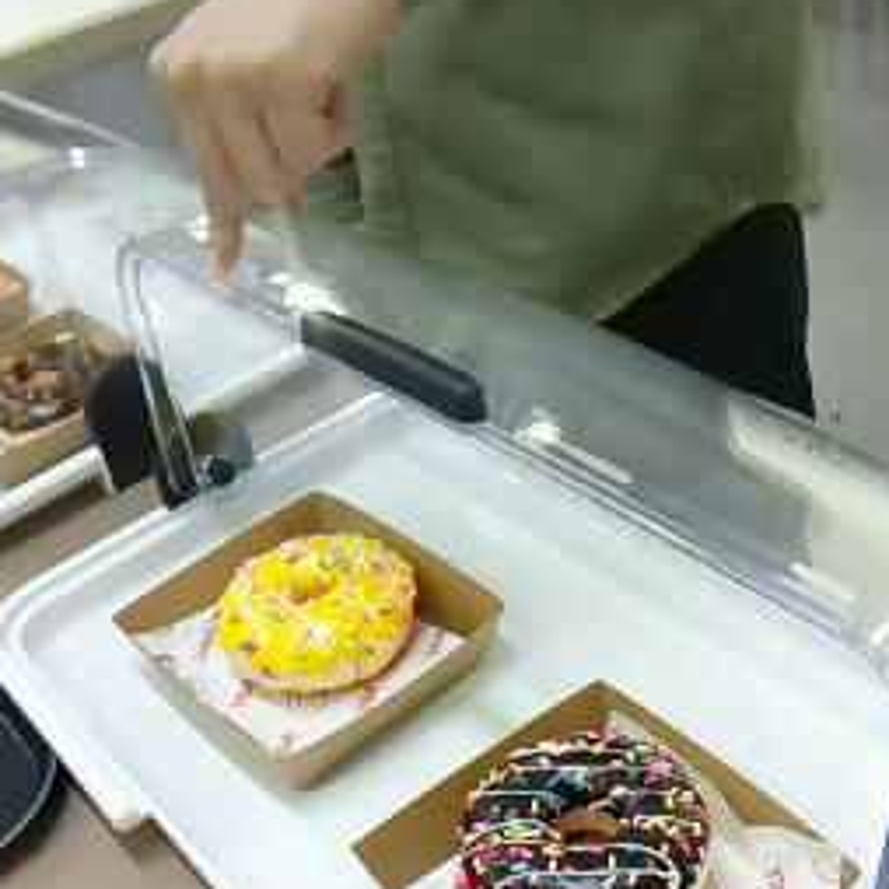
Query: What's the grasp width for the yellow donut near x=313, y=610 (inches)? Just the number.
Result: 3.5
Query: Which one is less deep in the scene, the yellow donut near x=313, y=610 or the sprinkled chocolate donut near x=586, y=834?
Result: sprinkled chocolate donut
